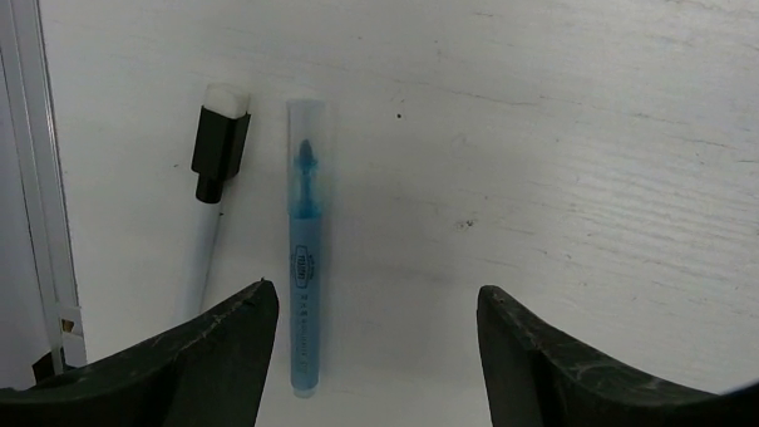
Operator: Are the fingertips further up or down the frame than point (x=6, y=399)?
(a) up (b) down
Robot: a
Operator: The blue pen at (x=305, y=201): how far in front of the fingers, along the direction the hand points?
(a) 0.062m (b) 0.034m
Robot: b
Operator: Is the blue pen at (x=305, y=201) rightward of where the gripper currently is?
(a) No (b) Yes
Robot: a
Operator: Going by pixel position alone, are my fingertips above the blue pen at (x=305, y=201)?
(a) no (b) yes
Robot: a
